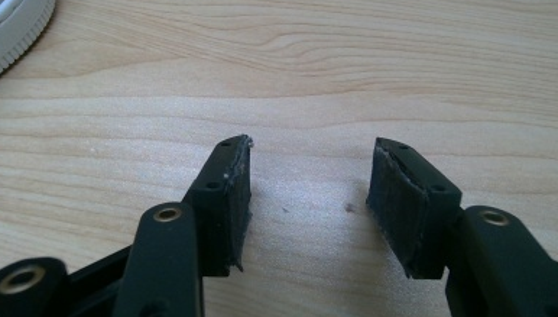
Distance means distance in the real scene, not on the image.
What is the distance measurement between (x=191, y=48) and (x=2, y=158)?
3.33 inches

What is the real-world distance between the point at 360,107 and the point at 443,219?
0.069 metres

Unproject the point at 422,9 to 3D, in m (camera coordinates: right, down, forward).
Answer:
(0.075, -0.077, 0.159)

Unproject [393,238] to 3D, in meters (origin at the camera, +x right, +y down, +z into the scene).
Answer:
(0.030, 0.021, 0.082)

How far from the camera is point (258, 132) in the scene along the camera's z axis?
12.3 cm

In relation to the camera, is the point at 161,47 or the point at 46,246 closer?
the point at 46,246

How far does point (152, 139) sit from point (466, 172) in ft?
0.388

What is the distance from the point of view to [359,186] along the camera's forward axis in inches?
4.39

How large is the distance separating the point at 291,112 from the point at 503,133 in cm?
8.5

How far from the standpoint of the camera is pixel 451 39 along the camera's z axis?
0.148 metres

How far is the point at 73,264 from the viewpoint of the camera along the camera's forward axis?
0.099 m

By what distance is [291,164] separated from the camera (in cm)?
11.6

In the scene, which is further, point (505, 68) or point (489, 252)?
point (505, 68)

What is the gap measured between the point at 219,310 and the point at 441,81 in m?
0.125

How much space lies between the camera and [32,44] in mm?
147

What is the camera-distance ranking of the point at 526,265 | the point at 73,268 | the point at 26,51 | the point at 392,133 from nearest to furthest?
1. the point at 526,265
2. the point at 73,268
3. the point at 392,133
4. the point at 26,51

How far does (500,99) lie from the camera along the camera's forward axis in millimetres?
131

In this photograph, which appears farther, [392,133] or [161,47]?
[161,47]

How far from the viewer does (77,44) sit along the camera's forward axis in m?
0.147

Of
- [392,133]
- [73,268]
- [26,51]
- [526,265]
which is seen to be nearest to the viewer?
[526,265]

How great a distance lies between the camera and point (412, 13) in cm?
15.7

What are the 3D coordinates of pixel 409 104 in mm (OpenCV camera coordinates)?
(54, -22, 129)

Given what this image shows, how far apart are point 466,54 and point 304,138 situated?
0.091m
